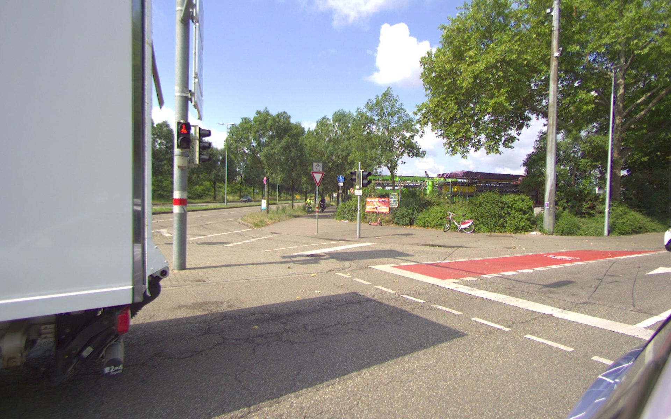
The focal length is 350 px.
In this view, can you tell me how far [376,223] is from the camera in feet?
71.6

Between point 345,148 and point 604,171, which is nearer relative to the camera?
point 604,171

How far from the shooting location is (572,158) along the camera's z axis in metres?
20.3

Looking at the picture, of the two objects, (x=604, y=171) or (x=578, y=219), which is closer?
(x=578, y=219)

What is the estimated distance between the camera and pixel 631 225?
741 inches

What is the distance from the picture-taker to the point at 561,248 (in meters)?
13.5

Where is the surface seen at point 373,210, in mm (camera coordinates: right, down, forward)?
(3015, 329, 24655)

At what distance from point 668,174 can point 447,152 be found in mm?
16134

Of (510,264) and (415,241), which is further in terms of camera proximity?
(415,241)

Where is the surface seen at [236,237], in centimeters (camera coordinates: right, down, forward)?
(-431, 141, 1578)

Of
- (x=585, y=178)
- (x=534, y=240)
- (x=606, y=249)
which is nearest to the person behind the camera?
(x=606, y=249)

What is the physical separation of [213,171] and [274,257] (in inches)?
2566

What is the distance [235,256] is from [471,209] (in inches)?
549

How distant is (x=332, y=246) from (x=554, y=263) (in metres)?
7.11

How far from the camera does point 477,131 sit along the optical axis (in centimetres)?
2074

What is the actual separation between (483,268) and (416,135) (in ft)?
46.4

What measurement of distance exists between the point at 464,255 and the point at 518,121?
20139mm

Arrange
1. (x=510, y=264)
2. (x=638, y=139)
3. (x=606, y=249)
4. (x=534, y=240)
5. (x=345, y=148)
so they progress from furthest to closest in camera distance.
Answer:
1. (x=345, y=148)
2. (x=638, y=139)
3. (x=534, y=240)
4. (x=606, y=249)
5. (x=510, y=264)

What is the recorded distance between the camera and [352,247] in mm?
12965

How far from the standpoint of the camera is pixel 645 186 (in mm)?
23169

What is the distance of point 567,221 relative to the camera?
17774 millimetres

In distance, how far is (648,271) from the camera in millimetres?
8459

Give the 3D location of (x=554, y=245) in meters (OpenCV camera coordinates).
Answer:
(9.14, 1.59, 14.19)
